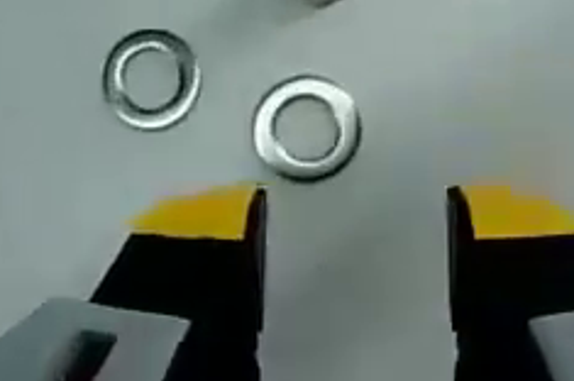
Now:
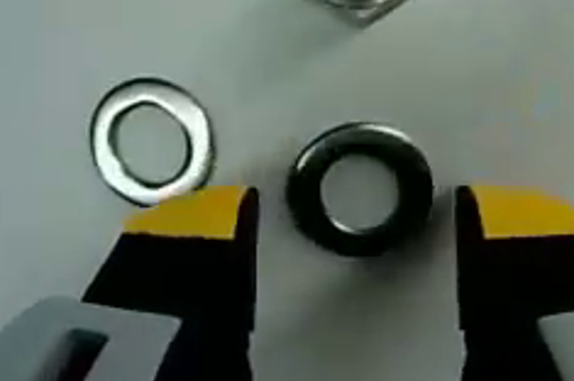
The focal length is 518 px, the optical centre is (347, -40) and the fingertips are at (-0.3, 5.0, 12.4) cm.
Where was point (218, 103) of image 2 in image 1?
[206, 54]
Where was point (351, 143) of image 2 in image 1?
[303, 92]
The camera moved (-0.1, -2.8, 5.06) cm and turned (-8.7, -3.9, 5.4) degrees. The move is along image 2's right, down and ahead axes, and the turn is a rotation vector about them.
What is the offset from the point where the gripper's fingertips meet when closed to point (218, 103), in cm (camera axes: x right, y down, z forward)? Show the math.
Same point in image 1: (206, 54)
Lens distortion: small
With the camera's turn undone = (206, 54) rotated by (8.7, 3.9, -5.4) degrees = (251, -16)
Disparity in y = -16 - 103 = -119 px
Pixels from centre = -16 - (-40) = 24 px
Depth = (focal length * move down - pixels from centre * move ahead) / disparity = (518 * (-2.8) - 24 * 5.06) / (-119) = (-1450.4 - 121.44) / (-119) = -1571.84 / (-119) = 13.2 cm
Right of the camera ≈ -3.4 cm
Down from the camera ≈ 3.8 cm
From the fingertips = (right, down, depth) - fingertips = (-3.4, 3.8, 13.2) - (-0.3, 5.0, 12.4) = (-3.1, -1.2, 0.8) cm
Would closing now pinch that exact spot? maybe
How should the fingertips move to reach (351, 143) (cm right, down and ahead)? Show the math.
Same point in image 1: (303, 92)
Lens distortion: small
With the camera's turn undone = (303, 92) rotated by (8.7, 3.9, -5.4) degrees = (348, 12)
Disparity in y = 12 - 143 = -131 px
Pixels from centre = 12 - (-40) = 52 px
Depth = (focal length * move down - pixels from centre * move ahead) / disparity = (518 * (-2.8) - 52 * 5.06) / (-131) = (-1450.4 - 263.12) / (-131) = -1713.52 / (-131) = 13.1 cm
Right of the camera ≈ 0.1 cm
Down from the camera ≈ 4.8 cm
From the fingertips = (right, down, depth) - fingertips = (0.1, 4.8, 13.1) - (-0.3, 5.0, 12.4) = (0.4, -0.2, 0.7) cm
Would closing now pinch that exact spot? maybe
